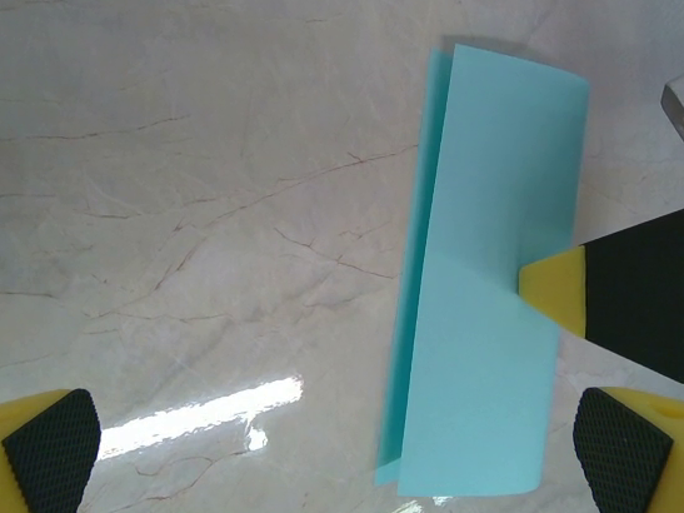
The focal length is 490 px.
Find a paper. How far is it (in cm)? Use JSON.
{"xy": [475, 411], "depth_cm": 22.7}
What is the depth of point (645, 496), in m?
0.074
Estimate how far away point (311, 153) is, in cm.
17.8
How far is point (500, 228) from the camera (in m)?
0.230
